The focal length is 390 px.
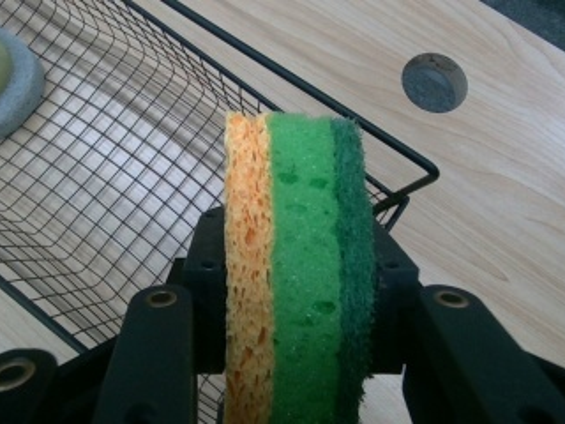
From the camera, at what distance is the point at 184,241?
0.25m

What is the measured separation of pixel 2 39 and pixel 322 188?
27.6cm

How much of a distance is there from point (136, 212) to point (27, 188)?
7.6 centimetres

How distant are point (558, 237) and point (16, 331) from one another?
363 millimetres

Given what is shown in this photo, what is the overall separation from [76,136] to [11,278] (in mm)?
102

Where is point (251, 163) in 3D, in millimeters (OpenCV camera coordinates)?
(-6, -10, 76)

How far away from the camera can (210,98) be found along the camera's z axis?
27.1 cm

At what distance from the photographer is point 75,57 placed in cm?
26.6

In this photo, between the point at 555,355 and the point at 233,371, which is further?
the point at 555,355

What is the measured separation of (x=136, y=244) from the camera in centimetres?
24.3

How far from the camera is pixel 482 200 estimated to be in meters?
0.28

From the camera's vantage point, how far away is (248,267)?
7.1cm

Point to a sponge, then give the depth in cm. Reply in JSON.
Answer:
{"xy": [302, 204], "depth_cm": 7.3}

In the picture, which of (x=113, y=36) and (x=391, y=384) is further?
(x=113, y=36)

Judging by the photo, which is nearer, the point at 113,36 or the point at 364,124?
the point at 364,124

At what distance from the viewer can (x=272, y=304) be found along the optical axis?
0.230ft

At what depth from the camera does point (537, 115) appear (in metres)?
0.30

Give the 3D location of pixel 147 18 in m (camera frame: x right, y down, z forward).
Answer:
(-0.071, -0.102, 0.196)

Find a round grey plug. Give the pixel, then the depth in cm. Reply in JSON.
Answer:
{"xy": [433, 82], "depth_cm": 30.9}
